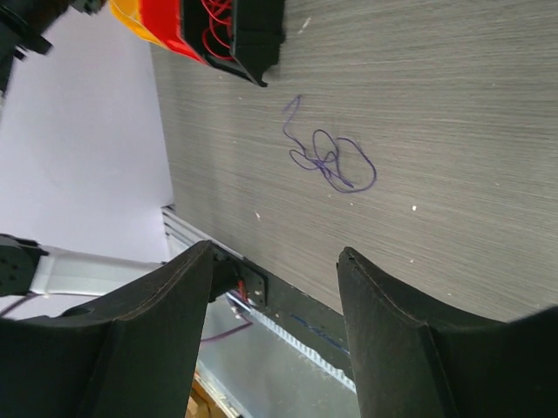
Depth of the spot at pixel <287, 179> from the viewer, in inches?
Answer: That's 19.3 in.
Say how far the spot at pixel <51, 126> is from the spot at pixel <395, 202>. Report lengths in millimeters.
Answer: 661 mm or so.
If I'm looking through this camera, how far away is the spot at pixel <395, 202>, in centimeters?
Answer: That's 36.9 cm.
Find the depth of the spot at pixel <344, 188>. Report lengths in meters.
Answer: Approximately 0.416 m.
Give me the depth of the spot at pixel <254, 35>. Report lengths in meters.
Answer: Maybe 0.381 m.
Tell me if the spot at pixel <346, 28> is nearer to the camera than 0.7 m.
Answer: yes
